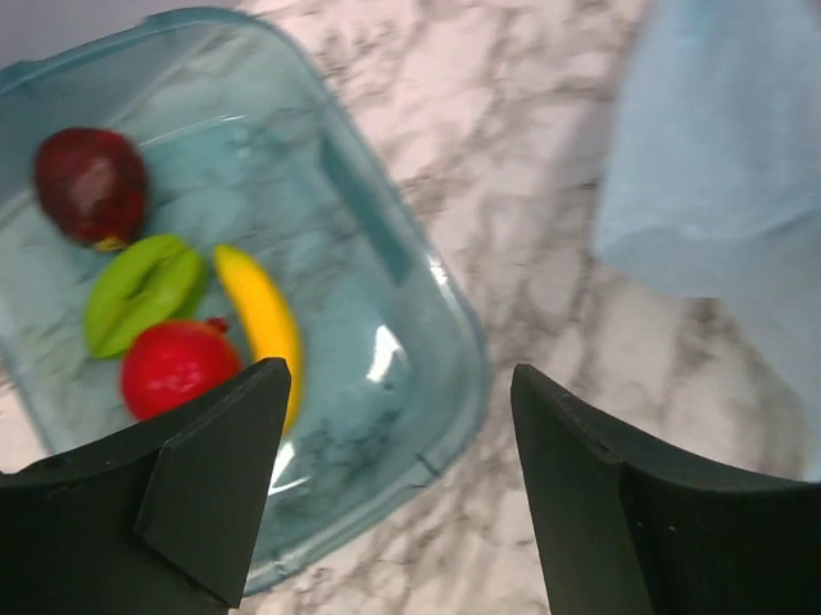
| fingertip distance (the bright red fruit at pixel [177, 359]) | 208 millimeters |
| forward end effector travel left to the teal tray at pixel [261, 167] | 283 millimeters |
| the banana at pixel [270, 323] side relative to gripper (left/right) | left |
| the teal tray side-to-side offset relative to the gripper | 122 millimeters to the left |
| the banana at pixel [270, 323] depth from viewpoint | 351 millimeters |
